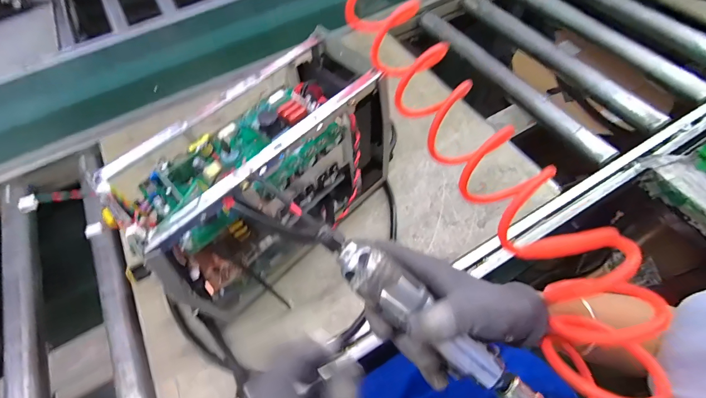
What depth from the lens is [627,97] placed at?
65.3 cm

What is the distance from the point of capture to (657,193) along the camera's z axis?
54.8 centimetres

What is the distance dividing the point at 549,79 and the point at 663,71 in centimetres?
26.0

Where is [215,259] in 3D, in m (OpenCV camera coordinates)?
(-0.164, 0.072, 0.385)

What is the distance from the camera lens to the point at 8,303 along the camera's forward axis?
0.54 m

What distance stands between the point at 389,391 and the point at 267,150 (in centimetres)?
38.4

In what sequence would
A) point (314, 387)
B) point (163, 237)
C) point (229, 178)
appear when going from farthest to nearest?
point (229, 178) → point (163, 237) → point (314, 387)

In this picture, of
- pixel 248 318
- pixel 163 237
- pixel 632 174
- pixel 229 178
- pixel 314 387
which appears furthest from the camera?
pixel 632 174

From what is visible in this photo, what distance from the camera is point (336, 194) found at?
52.3 cm

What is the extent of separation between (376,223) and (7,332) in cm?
61.1

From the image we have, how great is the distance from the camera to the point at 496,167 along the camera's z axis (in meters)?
0.59

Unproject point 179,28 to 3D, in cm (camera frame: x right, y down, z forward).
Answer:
(-49.8, -49.0, 92.6)

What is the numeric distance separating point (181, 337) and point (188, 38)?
33.63 inches

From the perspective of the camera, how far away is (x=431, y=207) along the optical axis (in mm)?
558

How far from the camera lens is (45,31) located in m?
1.01

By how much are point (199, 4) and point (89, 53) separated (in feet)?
1.06

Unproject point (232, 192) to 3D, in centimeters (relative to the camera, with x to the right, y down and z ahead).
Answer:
(-12.4, -0.7, 33.2)

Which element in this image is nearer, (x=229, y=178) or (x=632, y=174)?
(x=229, y=178)

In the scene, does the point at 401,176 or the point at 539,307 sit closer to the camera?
the point at 539,307

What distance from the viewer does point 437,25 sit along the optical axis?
830mm

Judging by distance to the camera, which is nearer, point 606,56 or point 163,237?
point 163,237

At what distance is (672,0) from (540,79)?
1.270 ft

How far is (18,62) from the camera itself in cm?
97.7
